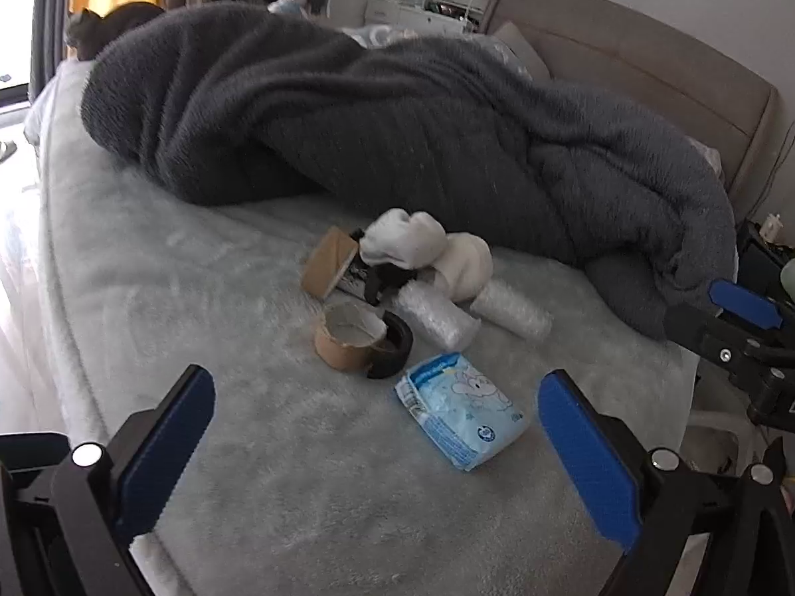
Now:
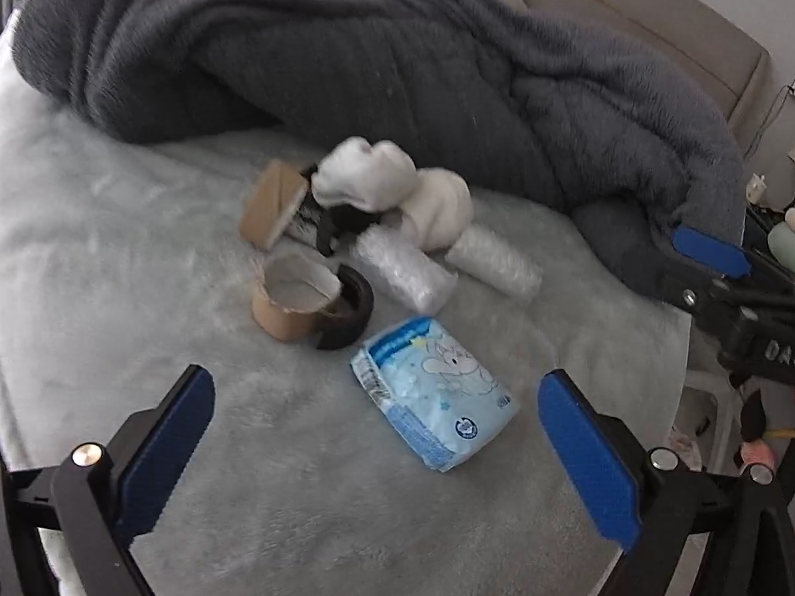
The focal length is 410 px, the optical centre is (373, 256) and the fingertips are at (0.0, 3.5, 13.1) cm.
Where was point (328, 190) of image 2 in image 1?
[373, 251]
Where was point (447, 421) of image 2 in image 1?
[471, 428]
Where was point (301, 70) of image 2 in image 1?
[347, 148]
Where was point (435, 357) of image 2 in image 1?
[462, 382]
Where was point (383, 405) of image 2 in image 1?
[421, 418]
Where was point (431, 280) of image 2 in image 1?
[458, 324]
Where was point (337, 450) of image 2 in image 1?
[384, 452]
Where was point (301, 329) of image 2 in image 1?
[355, 361]
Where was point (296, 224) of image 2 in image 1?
[346, 280]
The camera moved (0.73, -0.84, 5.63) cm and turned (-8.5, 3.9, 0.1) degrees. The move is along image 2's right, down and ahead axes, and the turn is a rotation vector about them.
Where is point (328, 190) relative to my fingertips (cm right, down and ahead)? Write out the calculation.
Same point in image 1: (373, 251)
Lens distortion: small
With the camera's turn undone = (373, 251) rotated by (8.5, -3.9, -0.1) degrees = (345, 190)
Parallax in x = 345 - 328 = 17 px
Pixels from centre = 345 - 373 = -28 px
Depth = (focal length * move right - pixels from centre * move ahead) / parallax = (410 * 0.73 - (-28) * 5.63) / 17 = (299.3 - (-157.64)) / 17 = 456.94 / 17 = 26.9 cm
Right of the camera = (x - centre x) * depth / focal length = (328 - 373) * 26.9 / 410 = -3.0 cm
Down from the camera = (y - centre y) * depth / focal length = (190 - 256) * 26.9 / 410 = -4.3 cm
From the fingertips = (right, down, depth) - fingertips = (-3.0, -4.3, 26.9) - (0.0, 3.5, 13.1) = (-3.0, -7.8, 13.8) cm
Would closing now pinch that exact spot? no
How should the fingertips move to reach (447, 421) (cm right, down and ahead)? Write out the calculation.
Same point in image 1: (471, 428)
Lens distortion: too large to triangulate
Estimated depth ≈ 16.4 cm
Right of the camera ≈ 3.2 cm
Down from the camera ≈ 7.1 cm
From the fingertips = (right, down, depth) - fingertips = (3.2, 7.1, 16.4) - (0.0, 3.5, 13.1) = (3.2, 3.6, 3.3) cm
Would closing now pinch that exact spot? no
